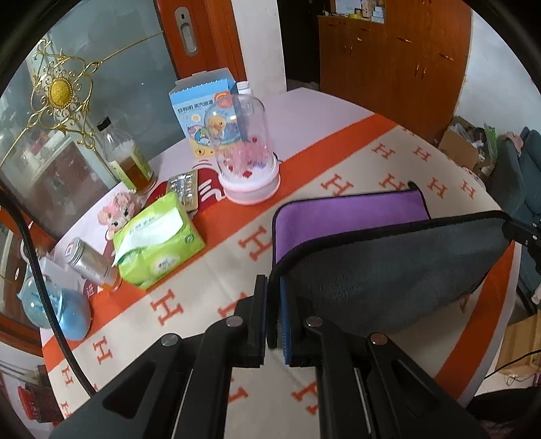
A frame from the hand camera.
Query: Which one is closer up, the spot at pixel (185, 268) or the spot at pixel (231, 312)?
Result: The spot at pixel (231, 312).
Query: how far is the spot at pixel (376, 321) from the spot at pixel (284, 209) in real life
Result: 0.223m.
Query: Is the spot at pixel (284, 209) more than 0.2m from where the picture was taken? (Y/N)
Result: Y.
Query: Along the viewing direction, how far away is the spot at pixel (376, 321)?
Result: 0.147m.
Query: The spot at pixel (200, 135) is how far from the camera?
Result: 0.396m.
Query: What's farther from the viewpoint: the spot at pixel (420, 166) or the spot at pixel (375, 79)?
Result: The spot at pixel (375, 79).
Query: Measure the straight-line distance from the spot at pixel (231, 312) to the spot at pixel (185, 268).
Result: 0.102m.
